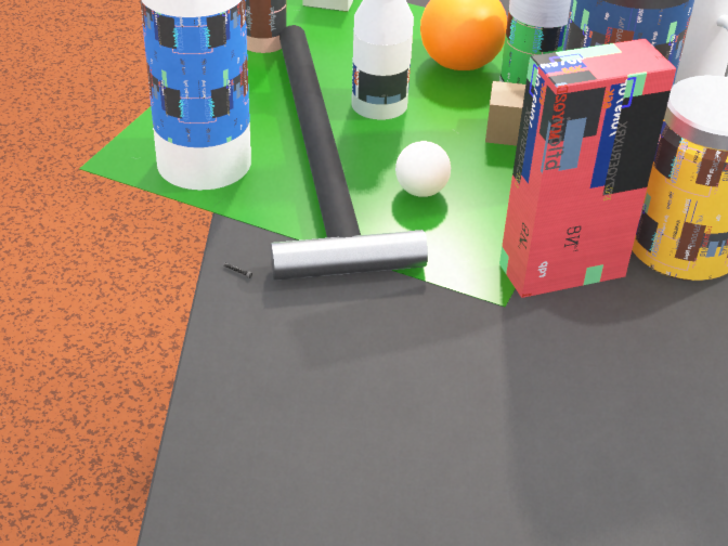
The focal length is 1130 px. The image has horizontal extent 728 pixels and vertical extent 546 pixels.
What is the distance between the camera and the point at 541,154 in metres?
0.728

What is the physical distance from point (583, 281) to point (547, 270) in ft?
0.116

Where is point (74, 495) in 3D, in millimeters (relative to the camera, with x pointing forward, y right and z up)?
(1568, -405, -311)

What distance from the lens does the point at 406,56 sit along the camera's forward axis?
0.943m

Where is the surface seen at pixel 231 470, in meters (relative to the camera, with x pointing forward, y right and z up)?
(0.676, -0.080, -0.119)

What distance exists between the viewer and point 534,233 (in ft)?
2.507

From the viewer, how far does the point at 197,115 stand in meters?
0.841

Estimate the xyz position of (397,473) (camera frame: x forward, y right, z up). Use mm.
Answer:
(679, 20, -120)

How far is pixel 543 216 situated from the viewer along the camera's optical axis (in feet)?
2.481

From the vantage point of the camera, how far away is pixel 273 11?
1.027m

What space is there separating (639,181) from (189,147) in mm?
334

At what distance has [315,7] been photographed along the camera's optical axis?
1.119 m

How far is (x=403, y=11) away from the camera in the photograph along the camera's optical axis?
920 mm

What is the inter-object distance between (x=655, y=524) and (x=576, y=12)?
1.263ft

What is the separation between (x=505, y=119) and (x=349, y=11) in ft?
0.860

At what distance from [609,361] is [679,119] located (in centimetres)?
16.6

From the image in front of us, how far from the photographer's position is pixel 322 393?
72.6 centimetres

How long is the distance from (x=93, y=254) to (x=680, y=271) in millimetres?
1348
